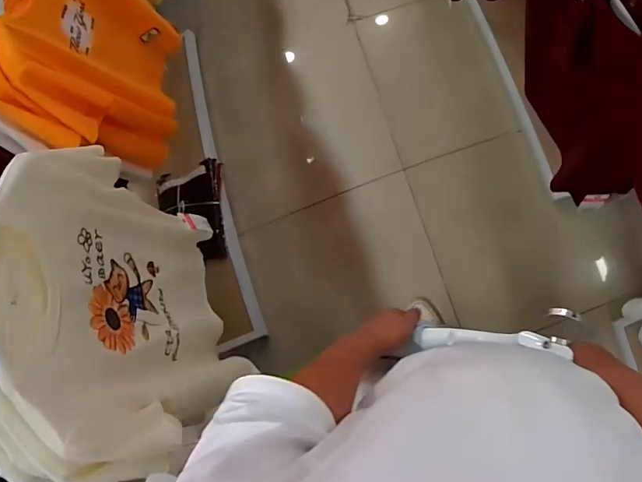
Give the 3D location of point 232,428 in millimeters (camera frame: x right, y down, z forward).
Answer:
(-82, 154, 381)

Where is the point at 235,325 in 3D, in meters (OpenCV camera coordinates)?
(-0.254, 0.237, 1.366)

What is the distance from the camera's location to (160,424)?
0.59 metres

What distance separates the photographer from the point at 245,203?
4.803 feet

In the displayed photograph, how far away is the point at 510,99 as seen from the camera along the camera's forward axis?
1.31 m

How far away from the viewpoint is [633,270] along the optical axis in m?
1.15

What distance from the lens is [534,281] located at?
4.211 ft

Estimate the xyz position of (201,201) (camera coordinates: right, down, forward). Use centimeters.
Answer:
(-37.5, -12.2, 145.2)

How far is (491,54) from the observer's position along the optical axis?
4.302 ft

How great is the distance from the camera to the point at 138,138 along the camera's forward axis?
948mm

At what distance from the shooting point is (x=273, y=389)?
0.40 metres

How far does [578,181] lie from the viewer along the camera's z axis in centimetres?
71.4
